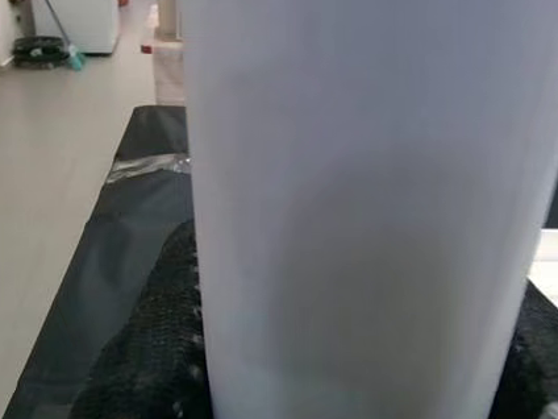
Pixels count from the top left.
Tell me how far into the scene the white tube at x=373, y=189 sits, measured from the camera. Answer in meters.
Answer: approx. 0.056 meters
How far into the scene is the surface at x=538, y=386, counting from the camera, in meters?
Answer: approx. 0.059 meters
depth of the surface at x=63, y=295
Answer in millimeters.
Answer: approx. 422 millimeters
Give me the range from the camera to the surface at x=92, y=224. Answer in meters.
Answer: approx. 0.510 meters
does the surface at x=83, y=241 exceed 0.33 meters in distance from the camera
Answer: yep
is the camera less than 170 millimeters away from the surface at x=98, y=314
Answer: nope
